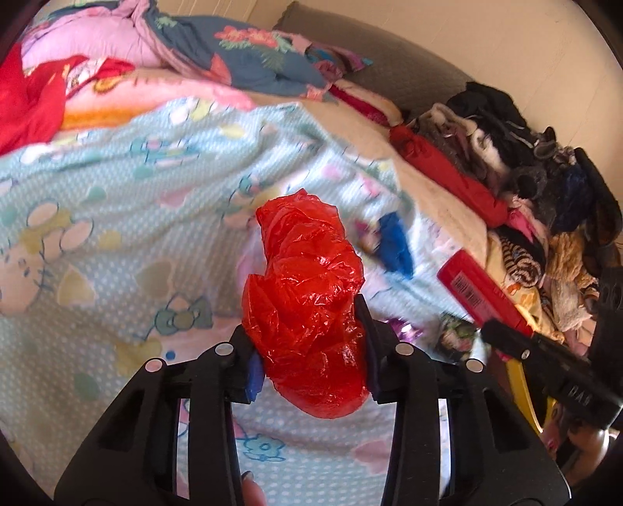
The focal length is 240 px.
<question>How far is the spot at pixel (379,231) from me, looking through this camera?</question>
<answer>9.8 inches</answer>
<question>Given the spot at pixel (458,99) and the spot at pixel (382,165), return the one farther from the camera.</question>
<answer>the spot at pixel (458,99)</answer>
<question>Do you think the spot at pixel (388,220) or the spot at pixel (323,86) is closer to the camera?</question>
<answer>the spot at pixel (388,220)</answer>
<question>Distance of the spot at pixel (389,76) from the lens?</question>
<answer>45.2 inches</answer>
